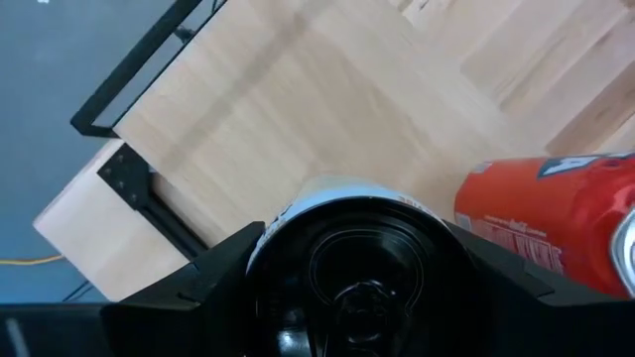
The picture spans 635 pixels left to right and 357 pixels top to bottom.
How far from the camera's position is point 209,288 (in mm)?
64

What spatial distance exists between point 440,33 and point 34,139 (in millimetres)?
1506

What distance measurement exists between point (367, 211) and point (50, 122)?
1.559 metres

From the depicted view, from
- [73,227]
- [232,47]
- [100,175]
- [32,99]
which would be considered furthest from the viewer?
[32,99]

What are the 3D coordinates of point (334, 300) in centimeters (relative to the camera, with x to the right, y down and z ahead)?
(0.4, 2.8, 7.4)

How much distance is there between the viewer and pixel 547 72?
0.349 m

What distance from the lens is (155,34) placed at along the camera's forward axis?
20.7 centimetres

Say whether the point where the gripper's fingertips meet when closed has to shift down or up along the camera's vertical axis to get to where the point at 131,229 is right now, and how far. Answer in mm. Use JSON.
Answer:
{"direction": "down", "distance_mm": 37}

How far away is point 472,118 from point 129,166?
1.083 feet

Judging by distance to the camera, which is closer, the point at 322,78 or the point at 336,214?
the point at 336,214

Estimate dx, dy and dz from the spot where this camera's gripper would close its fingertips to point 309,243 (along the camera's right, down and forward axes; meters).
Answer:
(-0.013, -0.005, -0.034)

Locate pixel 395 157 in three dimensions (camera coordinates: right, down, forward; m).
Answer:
(0.050, -0.016, 0.213)

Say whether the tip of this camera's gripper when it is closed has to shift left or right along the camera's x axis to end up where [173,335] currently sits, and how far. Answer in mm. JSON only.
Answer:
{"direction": "left", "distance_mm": 33}

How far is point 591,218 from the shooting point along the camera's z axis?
0.344ft

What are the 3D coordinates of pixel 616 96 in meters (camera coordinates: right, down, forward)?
(0.327, -0.093, 0.350)

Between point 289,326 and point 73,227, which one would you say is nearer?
point 289,326

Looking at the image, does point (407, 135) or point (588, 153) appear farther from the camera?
point (588, 153)

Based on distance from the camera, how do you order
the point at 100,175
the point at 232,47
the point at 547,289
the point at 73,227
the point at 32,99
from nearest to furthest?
the point at 547,289, the point at 232,47, the point at 100,175, the point at 73,227, the point at 32,99

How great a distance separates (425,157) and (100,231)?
0.367 meters

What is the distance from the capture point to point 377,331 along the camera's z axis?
0.073 m

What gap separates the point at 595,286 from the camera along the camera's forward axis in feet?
0.334

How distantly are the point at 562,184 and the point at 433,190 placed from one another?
0.095m

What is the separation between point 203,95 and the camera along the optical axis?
0.691ft

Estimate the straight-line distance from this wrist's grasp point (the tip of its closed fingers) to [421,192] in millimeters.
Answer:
121

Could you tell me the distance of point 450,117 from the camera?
21.1 centimetres

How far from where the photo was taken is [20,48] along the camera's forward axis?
1186mm

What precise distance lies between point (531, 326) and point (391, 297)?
1.08 inches
